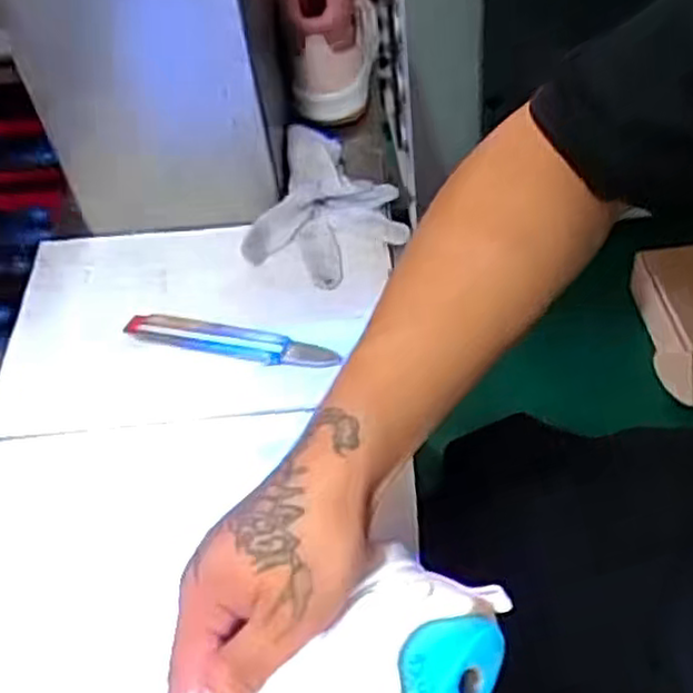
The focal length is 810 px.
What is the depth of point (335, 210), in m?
0.673
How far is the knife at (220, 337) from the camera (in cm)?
60.0
